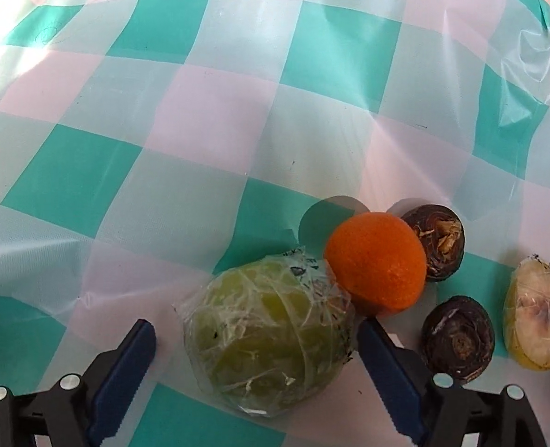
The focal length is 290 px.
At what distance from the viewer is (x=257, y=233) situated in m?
0.138

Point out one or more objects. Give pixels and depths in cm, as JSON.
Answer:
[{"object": "orange", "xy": [374, 262], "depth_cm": 10.2}]

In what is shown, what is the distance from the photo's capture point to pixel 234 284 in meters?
0.099

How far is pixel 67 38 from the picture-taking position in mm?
130

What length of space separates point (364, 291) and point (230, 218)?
7.2 centimetres

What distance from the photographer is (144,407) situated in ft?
0.299

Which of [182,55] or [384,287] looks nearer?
[384,287]

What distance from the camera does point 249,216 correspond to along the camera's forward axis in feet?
0.455

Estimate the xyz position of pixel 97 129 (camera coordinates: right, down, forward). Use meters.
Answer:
(-0.093, -0.052, 0.125)

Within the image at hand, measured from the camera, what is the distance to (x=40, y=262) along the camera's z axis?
95 millimetres

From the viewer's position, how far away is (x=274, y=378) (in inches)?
3.20

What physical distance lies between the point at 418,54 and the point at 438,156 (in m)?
0.057

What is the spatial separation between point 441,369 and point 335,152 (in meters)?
0.116

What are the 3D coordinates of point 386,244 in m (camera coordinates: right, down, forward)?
(0.043, 0.007, 0.103)

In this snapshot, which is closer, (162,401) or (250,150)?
(162,401)

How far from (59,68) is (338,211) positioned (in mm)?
195

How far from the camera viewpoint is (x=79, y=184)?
0.110 m

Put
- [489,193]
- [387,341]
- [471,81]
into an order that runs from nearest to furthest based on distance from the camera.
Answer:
1. [387,341]
2. [471,81]
3. [489,193]
